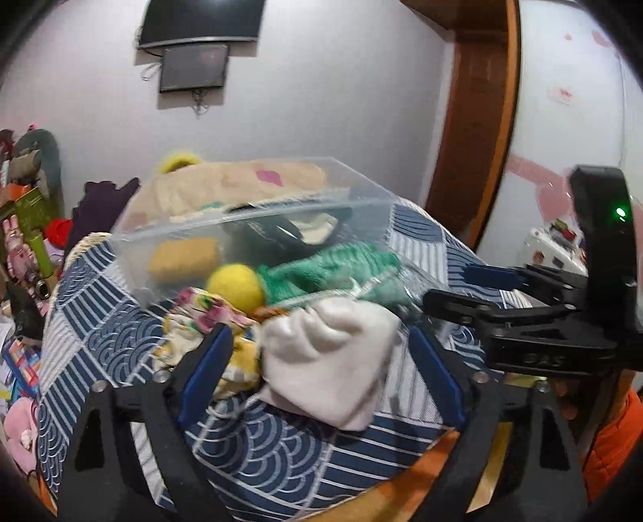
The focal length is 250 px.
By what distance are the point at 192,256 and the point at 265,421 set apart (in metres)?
0.132

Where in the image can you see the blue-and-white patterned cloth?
(93,321)

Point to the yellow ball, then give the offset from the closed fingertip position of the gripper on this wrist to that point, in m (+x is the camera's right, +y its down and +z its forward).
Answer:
(235,284), offset (-0.060, -0.018, 0.033)

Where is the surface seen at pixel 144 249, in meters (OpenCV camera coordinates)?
(-0.134, -0.008, 0.151)

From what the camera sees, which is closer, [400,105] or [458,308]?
[458,308]

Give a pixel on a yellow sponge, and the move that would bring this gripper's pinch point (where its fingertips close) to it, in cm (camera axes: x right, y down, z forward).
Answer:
(183, 256), offset (-10.9, -3.8, 4.1)

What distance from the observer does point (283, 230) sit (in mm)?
197

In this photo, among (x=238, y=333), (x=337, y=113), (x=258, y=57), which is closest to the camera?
(x=238, y=333)

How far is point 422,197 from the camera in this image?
2347 millimetres

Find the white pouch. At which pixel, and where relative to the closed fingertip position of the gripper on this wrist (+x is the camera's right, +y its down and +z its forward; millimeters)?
[329, 357], offset (4, 13, -16)

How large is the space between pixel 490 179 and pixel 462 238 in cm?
84.7

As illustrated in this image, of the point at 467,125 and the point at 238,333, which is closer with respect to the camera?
the point at 238,333

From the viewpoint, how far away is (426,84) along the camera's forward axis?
1652mm

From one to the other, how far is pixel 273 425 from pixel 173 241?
145 millimetres

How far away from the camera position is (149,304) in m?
0.183

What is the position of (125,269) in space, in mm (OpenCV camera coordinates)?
(-157, 7, 151)

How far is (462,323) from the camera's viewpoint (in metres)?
0.123

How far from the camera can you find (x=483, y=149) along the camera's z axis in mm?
1584

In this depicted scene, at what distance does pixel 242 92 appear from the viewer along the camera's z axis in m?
1.193

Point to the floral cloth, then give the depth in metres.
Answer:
(201, 317), 0.148 metres

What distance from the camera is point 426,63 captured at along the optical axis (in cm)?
152.2

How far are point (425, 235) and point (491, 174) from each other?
1.173m
